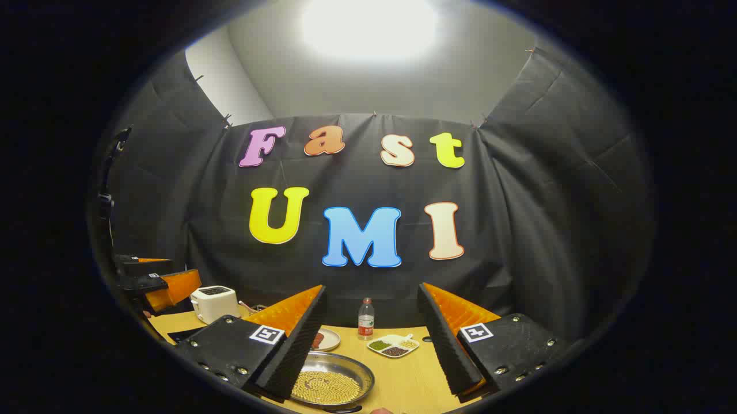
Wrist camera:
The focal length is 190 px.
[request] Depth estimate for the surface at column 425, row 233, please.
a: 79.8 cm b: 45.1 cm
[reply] a
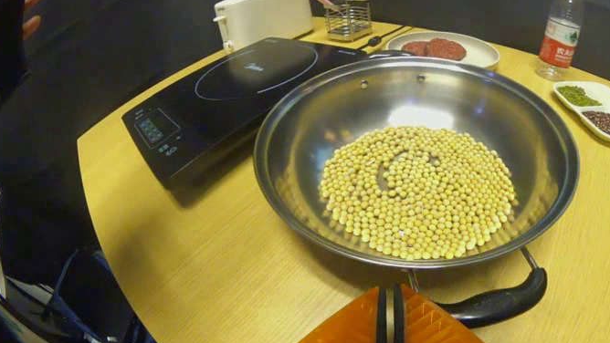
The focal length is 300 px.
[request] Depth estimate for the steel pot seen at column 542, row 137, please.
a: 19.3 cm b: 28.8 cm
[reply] a
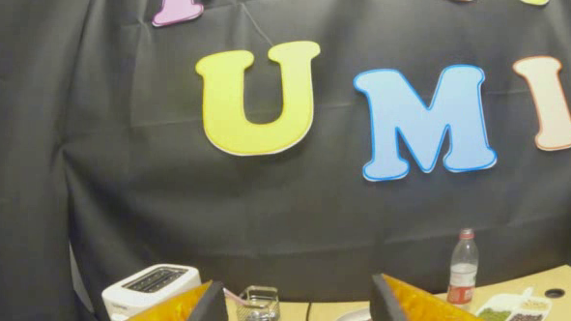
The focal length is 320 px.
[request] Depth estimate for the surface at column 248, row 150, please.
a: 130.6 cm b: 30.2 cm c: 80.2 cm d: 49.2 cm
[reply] c
